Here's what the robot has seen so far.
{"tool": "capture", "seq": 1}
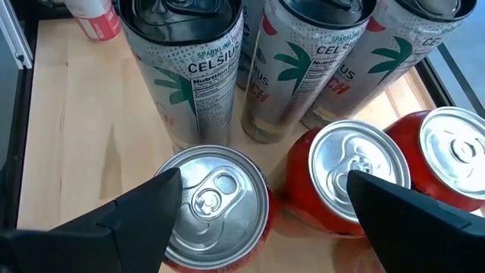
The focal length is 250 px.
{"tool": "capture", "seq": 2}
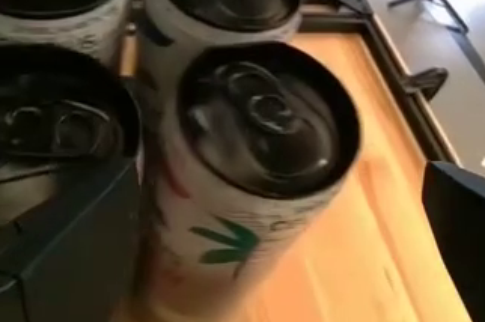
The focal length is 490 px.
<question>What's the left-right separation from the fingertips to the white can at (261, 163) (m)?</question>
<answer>Just about 0.007 m left.</answer>
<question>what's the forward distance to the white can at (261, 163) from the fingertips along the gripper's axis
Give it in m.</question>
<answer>Looks like 0.018 m.</answer>
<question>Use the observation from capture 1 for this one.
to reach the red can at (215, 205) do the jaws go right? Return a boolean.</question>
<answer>false</answer>
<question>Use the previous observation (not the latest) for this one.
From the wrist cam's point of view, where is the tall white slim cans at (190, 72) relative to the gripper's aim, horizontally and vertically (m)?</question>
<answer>0.037 m left and 0.044 m up should do it.</answer>
